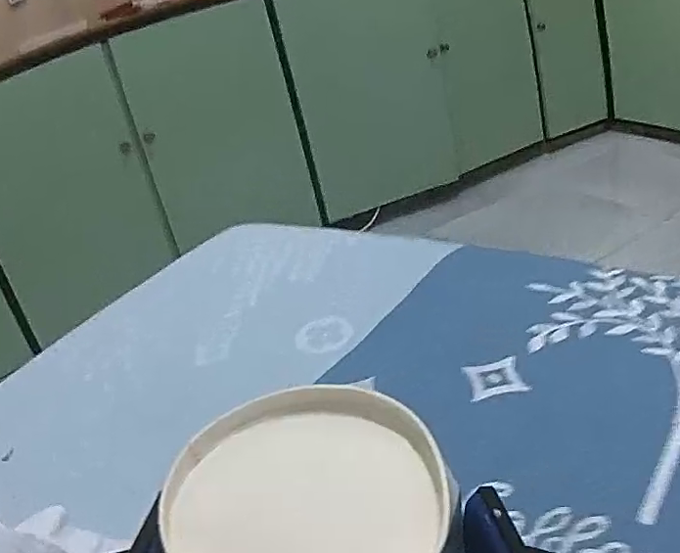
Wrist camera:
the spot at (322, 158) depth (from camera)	66.2in
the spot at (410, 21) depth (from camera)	66.5in
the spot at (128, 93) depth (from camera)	53.7in
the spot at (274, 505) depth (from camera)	3.8in
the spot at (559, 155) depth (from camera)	83.0in
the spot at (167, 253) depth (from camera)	60.4in
